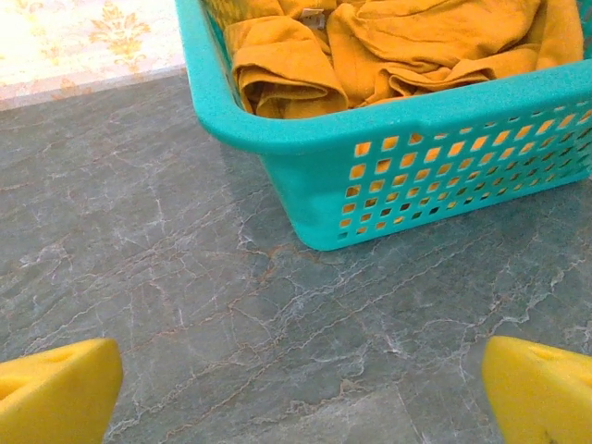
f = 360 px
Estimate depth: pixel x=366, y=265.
19.7 centimeters.
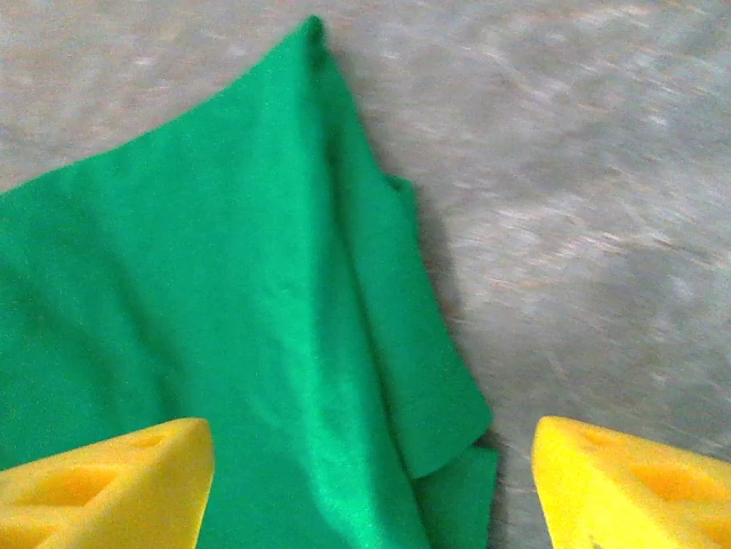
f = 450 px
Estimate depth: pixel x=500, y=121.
14.3 centimeters.
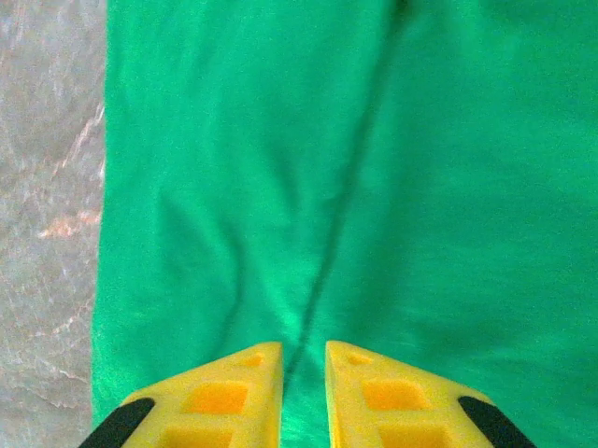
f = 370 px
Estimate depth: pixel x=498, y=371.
9.7 centimeters.
